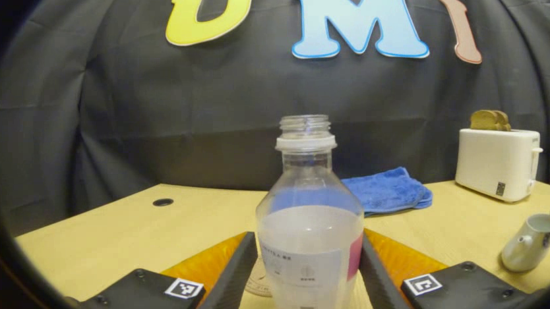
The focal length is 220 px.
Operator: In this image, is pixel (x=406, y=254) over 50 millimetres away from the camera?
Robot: yes
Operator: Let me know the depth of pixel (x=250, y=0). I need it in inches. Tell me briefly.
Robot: The depth of pixel (x=250, y=0) is 18.0 inches.
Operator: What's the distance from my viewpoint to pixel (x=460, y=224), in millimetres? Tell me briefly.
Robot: The range from the camera to pixel (x=460, y=224) is 233 millimetres.
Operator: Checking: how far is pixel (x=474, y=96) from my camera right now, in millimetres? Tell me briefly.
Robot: The distance between the lens and pixel (x=474, y=96) is 386 millimetres.
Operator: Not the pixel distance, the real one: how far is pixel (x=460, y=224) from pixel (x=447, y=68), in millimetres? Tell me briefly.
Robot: A straight line from pixel (x=460, y=224) to pixel (x=447, y=68) would be 472 millimetres long.
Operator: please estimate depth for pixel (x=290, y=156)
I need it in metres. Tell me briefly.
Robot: From the viewpoint of this photo, pixel (x=290, y=156) is 0.120 metres away.
